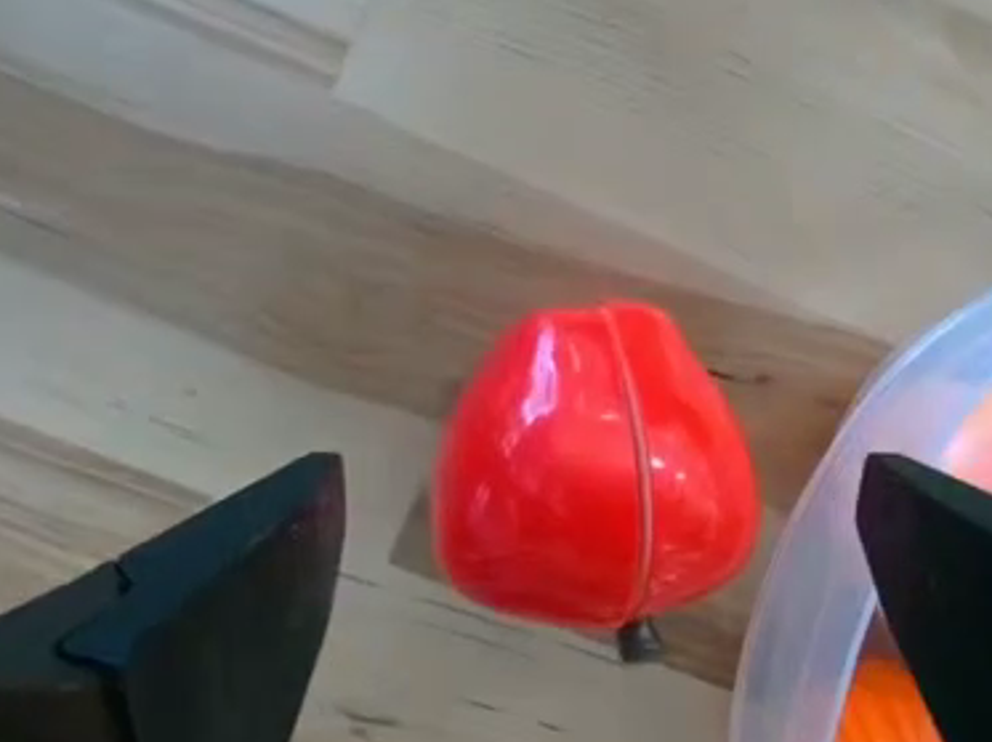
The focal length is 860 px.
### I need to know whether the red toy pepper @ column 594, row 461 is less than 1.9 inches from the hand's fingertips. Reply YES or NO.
YES

